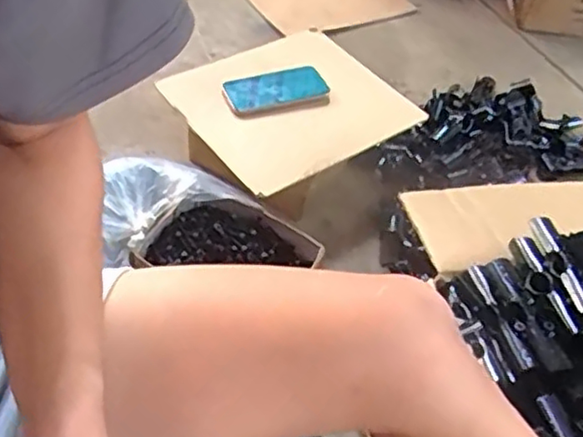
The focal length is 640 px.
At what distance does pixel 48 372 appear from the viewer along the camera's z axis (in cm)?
32.7

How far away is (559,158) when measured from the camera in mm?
1035

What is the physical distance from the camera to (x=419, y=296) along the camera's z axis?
1.594 ft

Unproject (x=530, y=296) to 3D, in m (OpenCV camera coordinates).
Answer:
(0.236, 0.077, 0.656)

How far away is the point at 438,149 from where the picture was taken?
1.001 meters

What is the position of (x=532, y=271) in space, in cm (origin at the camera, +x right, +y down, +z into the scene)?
(24.9, 5.5, 68.7)

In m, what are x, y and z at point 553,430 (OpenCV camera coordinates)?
(0.232, 0.189, 0.588)

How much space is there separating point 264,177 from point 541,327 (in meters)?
0.359

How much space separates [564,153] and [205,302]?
0.755 m

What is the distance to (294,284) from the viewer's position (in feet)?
1.616

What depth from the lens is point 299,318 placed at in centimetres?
46.7

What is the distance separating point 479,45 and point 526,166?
0.334m

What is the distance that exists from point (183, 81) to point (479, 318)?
1.659 feet

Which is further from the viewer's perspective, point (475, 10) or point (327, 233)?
point (475, 10)

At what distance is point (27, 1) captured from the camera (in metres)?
0.276

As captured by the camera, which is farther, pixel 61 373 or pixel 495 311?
pixel 495 311

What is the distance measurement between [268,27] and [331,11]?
15.5cm

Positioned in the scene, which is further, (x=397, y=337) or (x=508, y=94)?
(x=508, y=94)

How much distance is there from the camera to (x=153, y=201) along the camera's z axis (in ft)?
2.585

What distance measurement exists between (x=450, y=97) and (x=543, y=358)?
563 mm

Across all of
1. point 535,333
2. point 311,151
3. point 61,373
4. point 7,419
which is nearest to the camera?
point 61,373

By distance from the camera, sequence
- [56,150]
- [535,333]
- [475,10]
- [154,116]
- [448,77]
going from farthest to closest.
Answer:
[475,10]
[448,77]
[154,116]
[535,333]
[56,150]

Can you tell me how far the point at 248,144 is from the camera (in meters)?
0.852
